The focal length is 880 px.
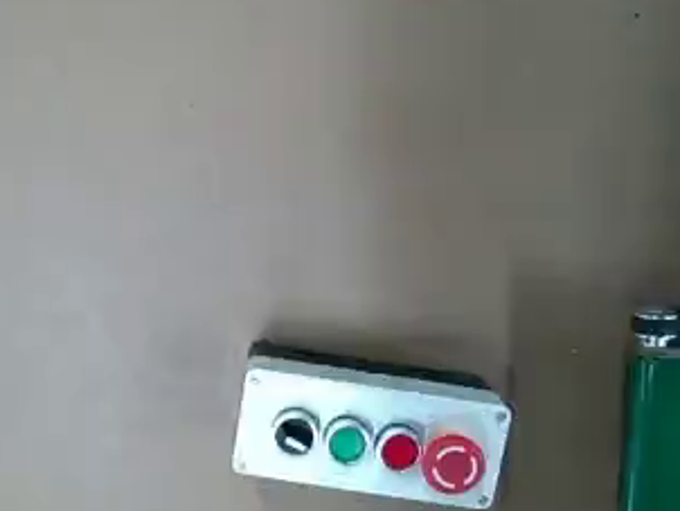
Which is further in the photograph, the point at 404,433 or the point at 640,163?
the point at 640,163

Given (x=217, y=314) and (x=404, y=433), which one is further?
(x=217, y=314)

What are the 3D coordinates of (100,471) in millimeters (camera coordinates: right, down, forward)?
(-174, 157, 617)

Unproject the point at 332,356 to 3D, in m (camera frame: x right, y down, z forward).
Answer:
(-0.007, 0.071, 0.615)

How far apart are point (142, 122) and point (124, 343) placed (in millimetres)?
154

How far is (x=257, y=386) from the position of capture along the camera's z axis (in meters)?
0.550

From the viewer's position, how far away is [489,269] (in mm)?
618

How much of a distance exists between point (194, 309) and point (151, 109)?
5.54 inches

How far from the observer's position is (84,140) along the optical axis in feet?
1.900

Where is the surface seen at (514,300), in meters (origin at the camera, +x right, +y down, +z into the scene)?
(0.120, 0.032, 0.623)

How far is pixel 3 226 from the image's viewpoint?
1.914ft

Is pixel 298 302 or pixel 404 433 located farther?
pixel 298 302

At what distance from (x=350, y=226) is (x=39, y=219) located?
214 mm

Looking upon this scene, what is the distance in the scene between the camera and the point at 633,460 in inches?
22.98

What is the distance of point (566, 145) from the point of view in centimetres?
60.9

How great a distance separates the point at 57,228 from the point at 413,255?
0.246 meters

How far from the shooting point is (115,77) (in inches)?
22.62

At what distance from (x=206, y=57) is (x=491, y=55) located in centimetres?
19.0

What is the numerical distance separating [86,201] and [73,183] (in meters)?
0.015

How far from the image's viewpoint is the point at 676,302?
633mm

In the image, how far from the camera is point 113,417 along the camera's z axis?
0.611 metres
